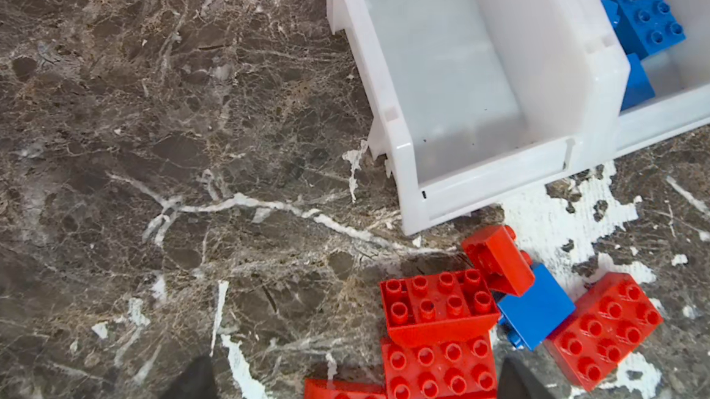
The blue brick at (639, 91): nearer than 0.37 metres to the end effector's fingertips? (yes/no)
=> yes
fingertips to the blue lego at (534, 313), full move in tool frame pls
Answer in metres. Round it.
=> right: 0.11 metres, down: 0.11 metres, forward: 0.11 metres
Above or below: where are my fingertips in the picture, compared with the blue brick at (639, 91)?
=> below
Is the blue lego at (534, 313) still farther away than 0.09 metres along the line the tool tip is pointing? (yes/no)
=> yes
